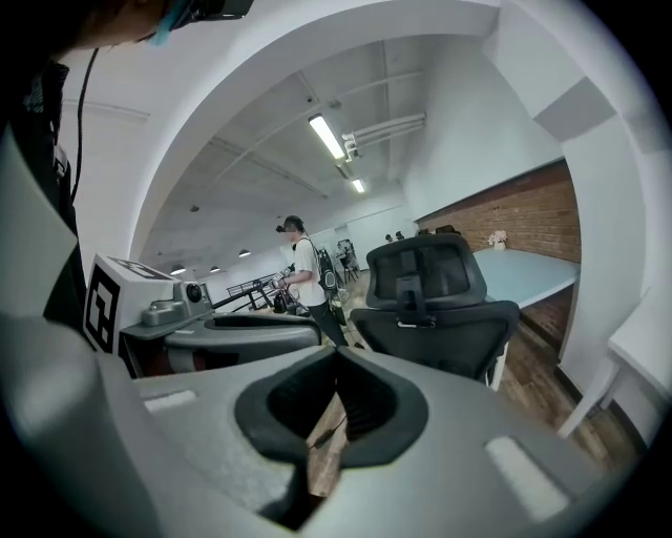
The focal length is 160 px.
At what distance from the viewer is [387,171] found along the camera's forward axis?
4.459 m

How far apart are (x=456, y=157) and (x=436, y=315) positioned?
90.13 inches

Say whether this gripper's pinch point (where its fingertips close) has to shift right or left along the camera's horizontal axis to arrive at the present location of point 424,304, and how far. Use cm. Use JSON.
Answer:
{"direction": "right", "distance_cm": 20.6}

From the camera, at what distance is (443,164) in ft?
6.149

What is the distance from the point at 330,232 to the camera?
6.268 metres

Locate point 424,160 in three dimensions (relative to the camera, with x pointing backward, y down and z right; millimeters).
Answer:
(-2467, -2079, 1680)

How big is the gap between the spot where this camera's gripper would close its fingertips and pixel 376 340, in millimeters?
565

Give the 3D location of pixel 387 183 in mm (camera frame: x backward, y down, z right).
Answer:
(-5452, -3243, 1940)

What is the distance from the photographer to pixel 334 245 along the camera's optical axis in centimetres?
630.8

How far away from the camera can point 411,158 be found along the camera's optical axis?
314.3cm

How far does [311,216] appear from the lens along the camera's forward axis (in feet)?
20.997

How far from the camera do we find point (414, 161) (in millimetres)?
3043

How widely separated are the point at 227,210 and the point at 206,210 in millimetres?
683

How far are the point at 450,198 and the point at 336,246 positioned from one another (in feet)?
15.132

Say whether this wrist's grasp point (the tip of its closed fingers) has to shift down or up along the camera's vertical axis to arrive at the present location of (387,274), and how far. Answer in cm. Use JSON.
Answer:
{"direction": "up", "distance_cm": 3.6}

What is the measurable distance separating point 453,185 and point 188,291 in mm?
2820

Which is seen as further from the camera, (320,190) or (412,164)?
(320,190)

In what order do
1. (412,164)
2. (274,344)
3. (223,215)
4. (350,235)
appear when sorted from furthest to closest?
(350,235)
(223,215)
(412,164)
(274,344)

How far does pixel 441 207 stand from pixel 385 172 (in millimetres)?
3027

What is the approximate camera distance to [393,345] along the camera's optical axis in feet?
1.760

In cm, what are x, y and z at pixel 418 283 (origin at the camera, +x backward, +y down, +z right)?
(-33.7, 3.2, 18.5)

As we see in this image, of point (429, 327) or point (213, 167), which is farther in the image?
point (213, 167)

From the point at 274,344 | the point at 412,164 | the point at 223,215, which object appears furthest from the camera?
the point at 223,215

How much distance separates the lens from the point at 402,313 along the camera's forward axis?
0.368 meters

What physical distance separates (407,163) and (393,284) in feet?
14.864

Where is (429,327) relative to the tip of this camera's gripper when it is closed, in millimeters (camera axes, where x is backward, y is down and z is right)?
(-267, 101, 254)

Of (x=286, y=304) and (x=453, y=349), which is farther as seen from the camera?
(x=286, y=304)
